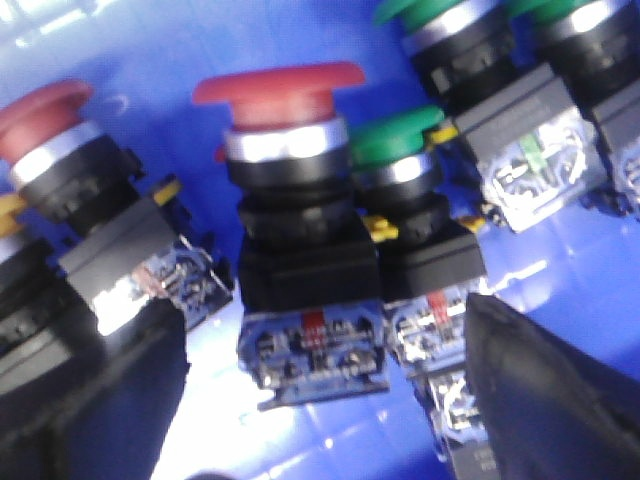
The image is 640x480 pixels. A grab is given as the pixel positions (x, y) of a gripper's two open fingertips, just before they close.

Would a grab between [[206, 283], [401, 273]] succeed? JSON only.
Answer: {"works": true}

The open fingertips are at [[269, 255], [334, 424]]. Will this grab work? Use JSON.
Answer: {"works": false, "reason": "finger_hits_object"}

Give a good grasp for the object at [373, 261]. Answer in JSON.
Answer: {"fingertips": [[196, 249], [396, 218]]}

